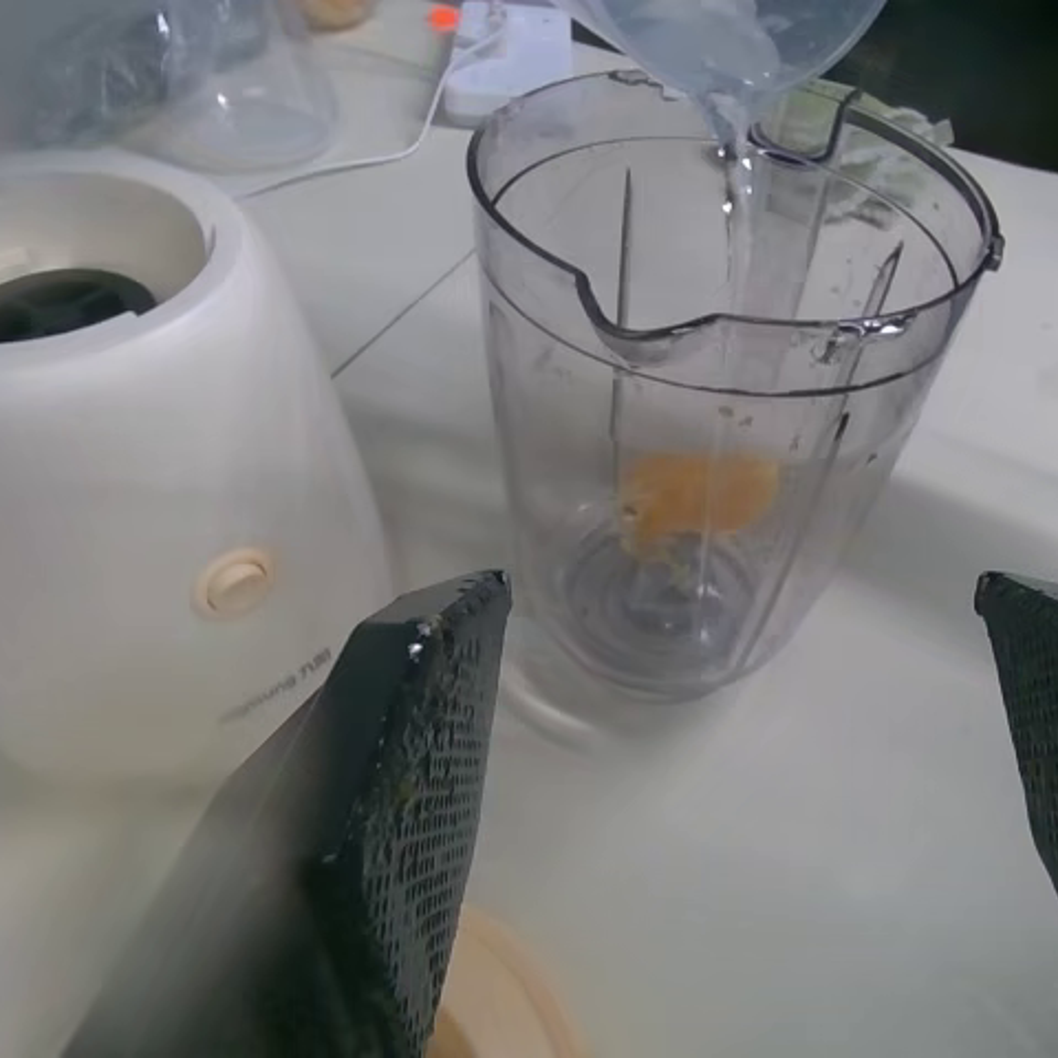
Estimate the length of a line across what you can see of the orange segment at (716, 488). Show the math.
Real size ≈ 4.1 cm
Edges: (621, 508), (779, 476)
Size in the image = sqrt((779 - 621)^2 + (508 - 476)^2) = 161 px
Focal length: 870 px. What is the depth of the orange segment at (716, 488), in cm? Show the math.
Depth = focal length * real size / size in the image = 870 * 4.1 / 161 = 22.2 cm
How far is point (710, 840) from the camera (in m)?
0.275
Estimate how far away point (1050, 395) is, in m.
0.466
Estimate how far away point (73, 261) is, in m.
0.242
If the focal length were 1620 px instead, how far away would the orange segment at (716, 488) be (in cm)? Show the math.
Depth = focal length * real size / size in the image = 1620 * 4.1 / 161 = 41.3 cm
